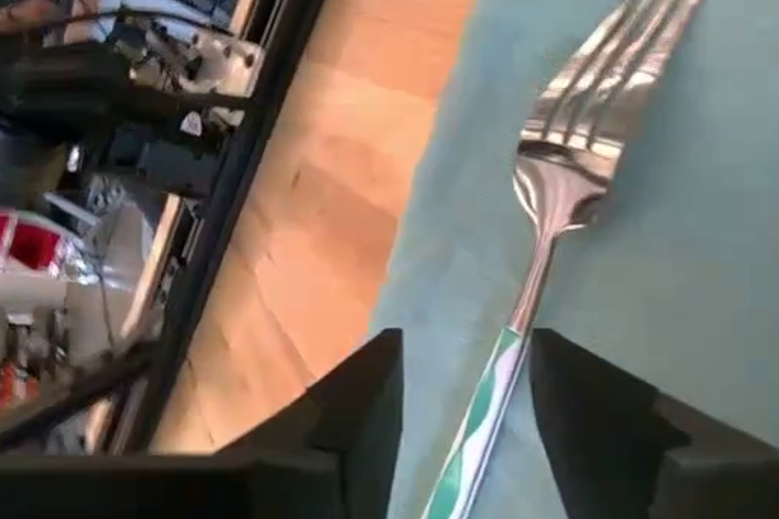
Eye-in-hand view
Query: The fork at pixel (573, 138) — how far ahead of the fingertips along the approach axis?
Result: 4.5 centimetres
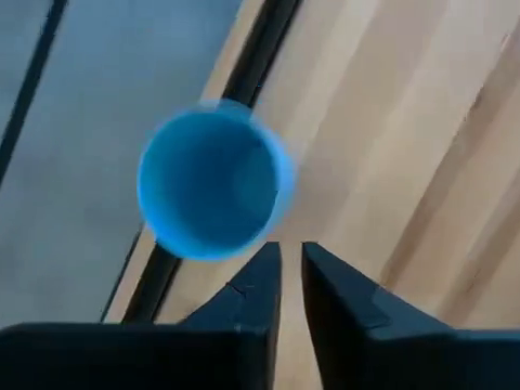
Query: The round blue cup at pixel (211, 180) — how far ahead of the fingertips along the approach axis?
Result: 15.5 centimetres
